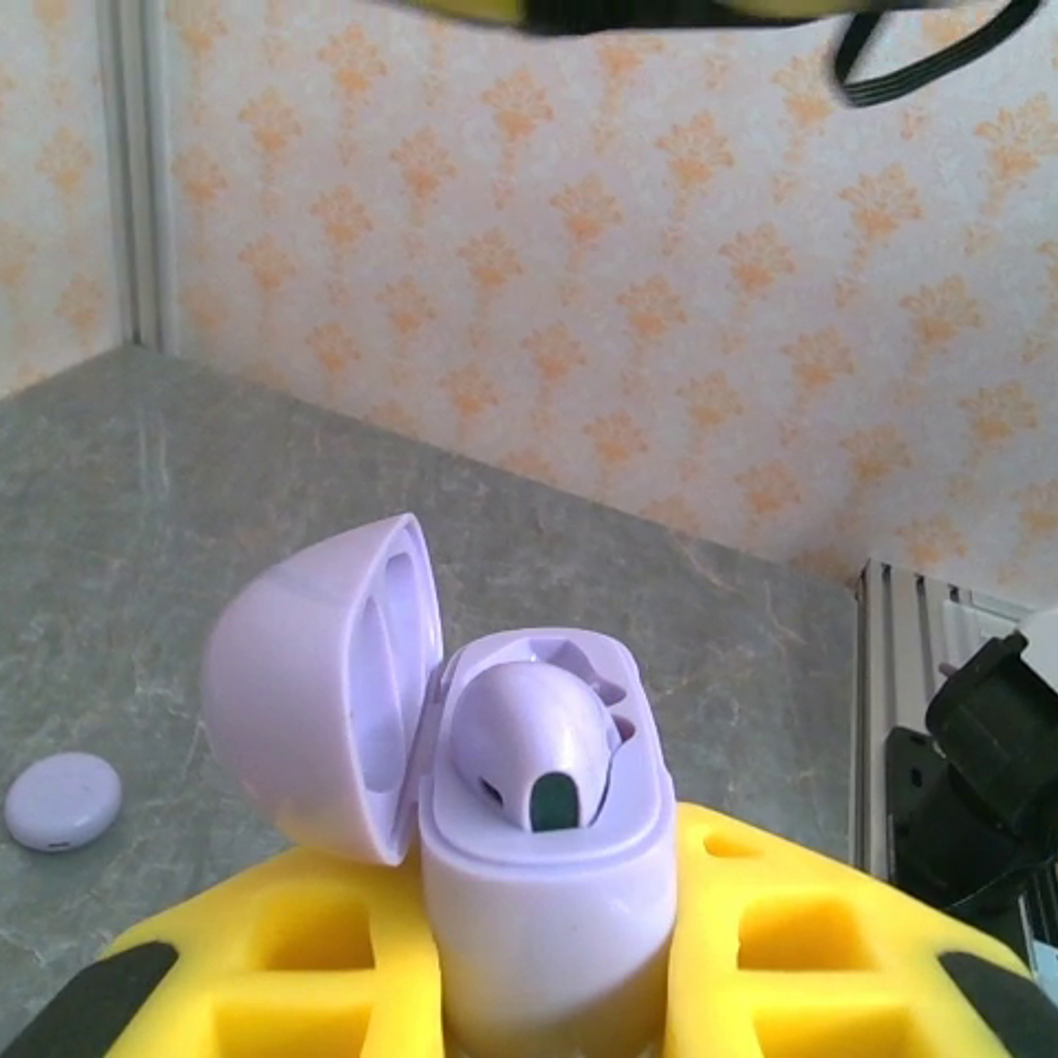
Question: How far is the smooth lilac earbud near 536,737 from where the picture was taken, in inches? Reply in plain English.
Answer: Measured from the camera, the smooth lilac earbud near 536,737 is 2.4 inches away.

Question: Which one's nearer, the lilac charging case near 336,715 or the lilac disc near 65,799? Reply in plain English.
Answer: In the comparison between the lilac charging case near 336,715 and the lilac disc near 65,799, the closer to the camera is the lilac charging case.

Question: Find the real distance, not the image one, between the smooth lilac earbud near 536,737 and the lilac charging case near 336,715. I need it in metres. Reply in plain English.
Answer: The smooth lilac earbud near 536,737 and the lilac charging case near 336,715 sit about 0.014 metres from each other.

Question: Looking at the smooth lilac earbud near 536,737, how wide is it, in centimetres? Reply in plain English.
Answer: The smooth lilac earbud near 536,737 has a width of 1.3 centimetres.

